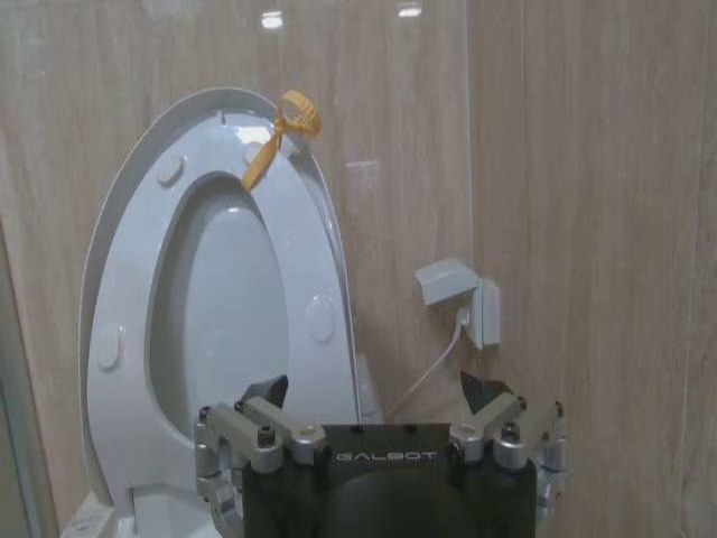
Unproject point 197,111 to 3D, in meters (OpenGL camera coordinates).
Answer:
(-0.262, 0.197, -0.577)

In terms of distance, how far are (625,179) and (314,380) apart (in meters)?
0.389

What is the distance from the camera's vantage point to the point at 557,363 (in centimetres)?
49.9

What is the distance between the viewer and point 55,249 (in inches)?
31.10

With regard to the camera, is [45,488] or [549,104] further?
[45,488]

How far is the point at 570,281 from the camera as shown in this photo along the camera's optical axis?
459 mm

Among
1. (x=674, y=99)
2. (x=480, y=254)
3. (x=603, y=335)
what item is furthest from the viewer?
(x=480, y=254)

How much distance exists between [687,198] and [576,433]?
0.257 meters

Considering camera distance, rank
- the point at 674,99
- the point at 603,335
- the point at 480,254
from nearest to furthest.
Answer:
the point at 674,99 < the point at 603,335 < the point at 480,254

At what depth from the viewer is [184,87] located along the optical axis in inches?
30.61

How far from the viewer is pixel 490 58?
0.671m

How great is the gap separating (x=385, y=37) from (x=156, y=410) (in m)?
0.678

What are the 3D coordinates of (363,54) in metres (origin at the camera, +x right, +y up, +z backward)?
(0.003, 0.357, -0.778)

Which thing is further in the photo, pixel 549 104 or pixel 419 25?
pixel 419 25

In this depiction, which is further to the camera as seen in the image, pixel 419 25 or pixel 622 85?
pixel 419 25

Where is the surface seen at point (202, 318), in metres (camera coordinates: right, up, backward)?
(-0.245, -0.049, -0.556)

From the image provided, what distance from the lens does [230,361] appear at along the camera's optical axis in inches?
21.78

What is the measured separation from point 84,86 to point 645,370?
103.3 cm

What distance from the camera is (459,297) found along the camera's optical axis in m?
0.778

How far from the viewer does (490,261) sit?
27.98 inches

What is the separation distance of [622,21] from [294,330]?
446 mm

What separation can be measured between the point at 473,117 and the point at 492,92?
9.7 cm

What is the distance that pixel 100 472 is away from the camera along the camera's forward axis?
0.515 meters
